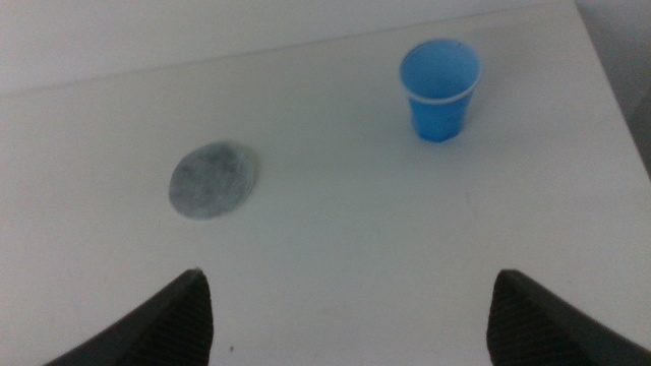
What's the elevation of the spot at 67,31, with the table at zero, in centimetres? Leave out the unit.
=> 8.7
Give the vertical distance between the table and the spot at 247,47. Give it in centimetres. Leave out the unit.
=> 1.7
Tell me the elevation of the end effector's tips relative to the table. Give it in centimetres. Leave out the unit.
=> 26.3
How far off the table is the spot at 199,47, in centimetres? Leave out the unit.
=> 3.1
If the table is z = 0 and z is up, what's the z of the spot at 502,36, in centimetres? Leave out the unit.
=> 0.0
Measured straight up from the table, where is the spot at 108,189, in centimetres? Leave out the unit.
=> 0.0
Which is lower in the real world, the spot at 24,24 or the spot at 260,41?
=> spot at 260,41
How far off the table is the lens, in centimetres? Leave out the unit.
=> 38.0
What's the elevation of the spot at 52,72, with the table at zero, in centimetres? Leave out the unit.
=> 3.4
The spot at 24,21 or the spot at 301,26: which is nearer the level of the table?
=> spot at 301,26
